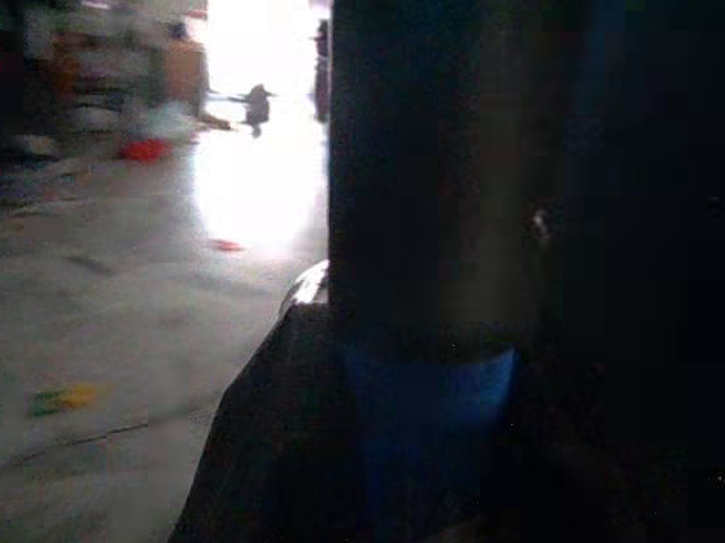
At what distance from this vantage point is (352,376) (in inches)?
2.58

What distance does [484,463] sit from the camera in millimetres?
68

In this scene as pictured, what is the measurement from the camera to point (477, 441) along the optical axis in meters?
0.067

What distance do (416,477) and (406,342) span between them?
0.019 meters

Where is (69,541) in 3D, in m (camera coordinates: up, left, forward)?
(-0.444, 0.483, 0.876)

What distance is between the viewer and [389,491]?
0.224 feet

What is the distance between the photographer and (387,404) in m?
0.065

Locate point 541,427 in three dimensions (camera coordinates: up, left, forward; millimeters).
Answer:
(-18, -21, 63)

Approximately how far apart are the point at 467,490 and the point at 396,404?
1.5cm

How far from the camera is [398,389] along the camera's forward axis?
64 millimetres

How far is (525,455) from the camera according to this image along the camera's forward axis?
64 mm

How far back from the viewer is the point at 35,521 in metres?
0.897

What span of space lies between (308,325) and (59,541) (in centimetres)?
103.2

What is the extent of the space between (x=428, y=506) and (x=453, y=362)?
0.021 m

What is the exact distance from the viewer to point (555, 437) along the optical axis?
0.062 meters

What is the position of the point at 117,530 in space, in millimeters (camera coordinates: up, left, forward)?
(-437, 414, 897)

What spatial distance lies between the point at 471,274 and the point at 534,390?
0.019 m
